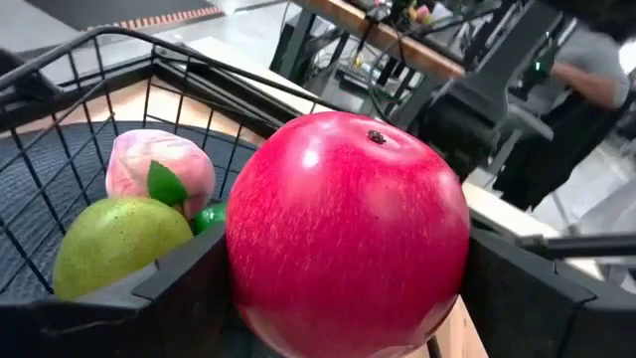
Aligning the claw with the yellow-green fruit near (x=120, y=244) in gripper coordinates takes 122 millimetres left and 38 millimetres down.
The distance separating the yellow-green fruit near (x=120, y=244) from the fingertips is 140 millimetres.
